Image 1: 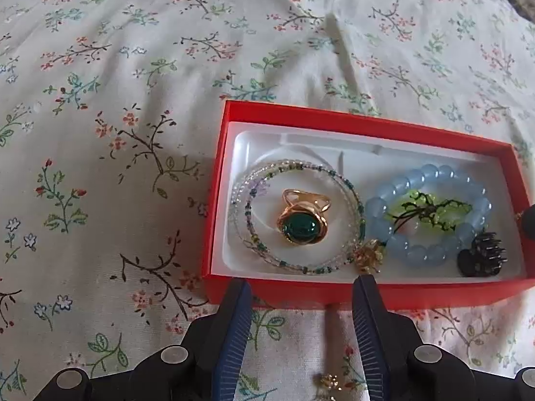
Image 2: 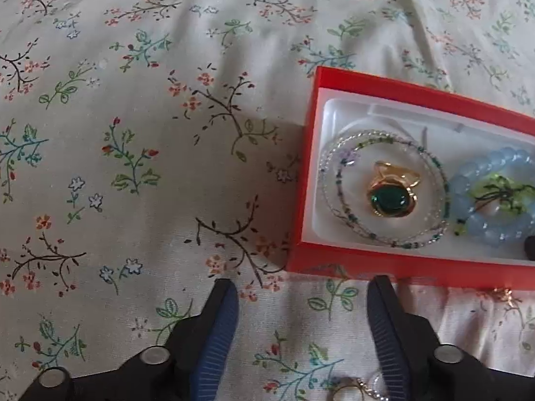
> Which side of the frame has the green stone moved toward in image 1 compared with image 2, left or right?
Left
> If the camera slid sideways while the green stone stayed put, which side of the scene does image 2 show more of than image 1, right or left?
Left
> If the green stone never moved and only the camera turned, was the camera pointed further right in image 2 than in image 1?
No
